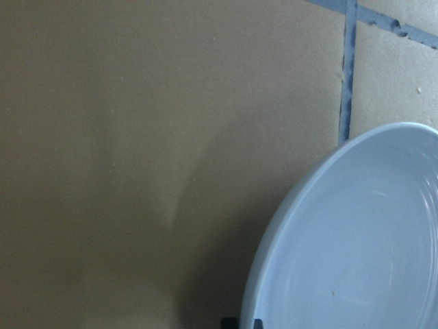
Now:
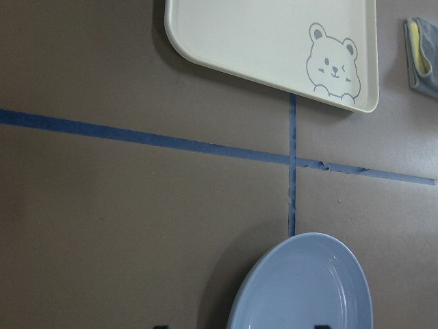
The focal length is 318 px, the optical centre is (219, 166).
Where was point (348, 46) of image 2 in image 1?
out of view
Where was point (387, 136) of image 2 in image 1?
out of view
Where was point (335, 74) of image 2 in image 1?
out of view
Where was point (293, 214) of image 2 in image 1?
[348, 100]
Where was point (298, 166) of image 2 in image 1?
[360, 21]
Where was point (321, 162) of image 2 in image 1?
[396, 22]
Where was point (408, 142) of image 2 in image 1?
out of view
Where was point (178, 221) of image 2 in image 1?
[140, 84]
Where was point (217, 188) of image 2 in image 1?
[217, 34]
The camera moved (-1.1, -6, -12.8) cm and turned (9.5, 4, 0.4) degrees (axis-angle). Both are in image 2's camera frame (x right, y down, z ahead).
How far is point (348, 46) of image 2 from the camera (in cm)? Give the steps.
Same point in image 1: out of view, so can't triangulate
Depth: about 42.5 cm
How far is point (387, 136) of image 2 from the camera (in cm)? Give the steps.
Same point in image 1: out of view, so can't triangulate
Depth: about 45.7 cm
